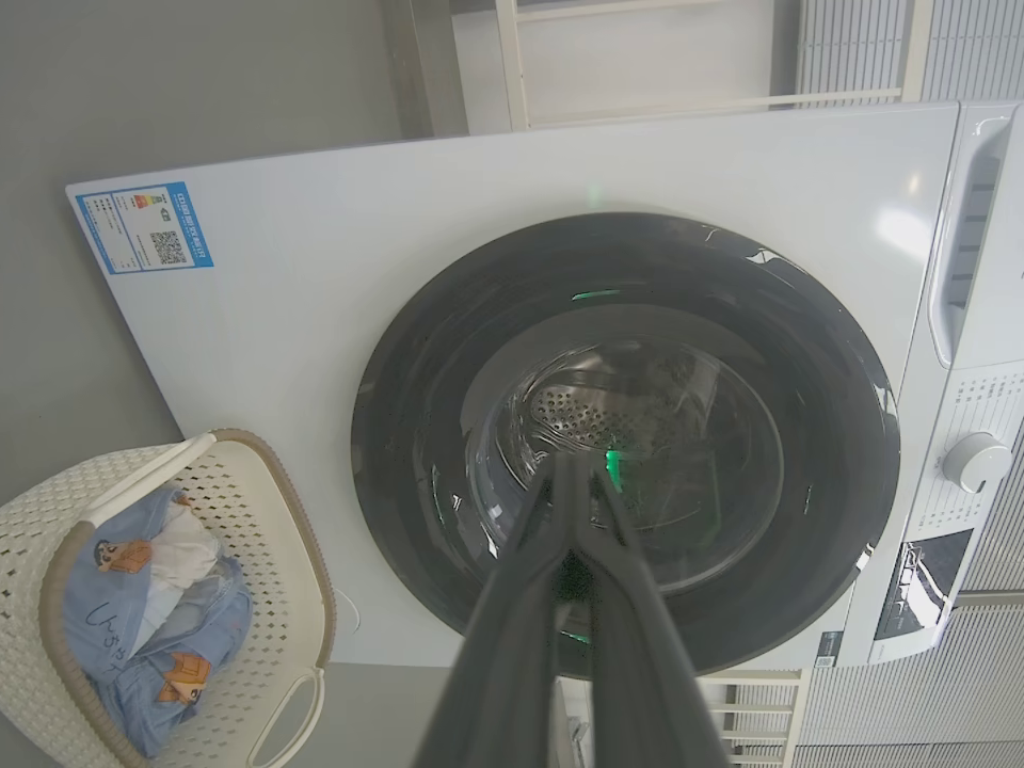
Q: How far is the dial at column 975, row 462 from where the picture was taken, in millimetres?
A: 478
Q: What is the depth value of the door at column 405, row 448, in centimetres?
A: 45.4
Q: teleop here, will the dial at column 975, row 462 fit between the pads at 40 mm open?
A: Nope.
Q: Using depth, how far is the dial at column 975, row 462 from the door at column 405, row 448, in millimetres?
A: 516
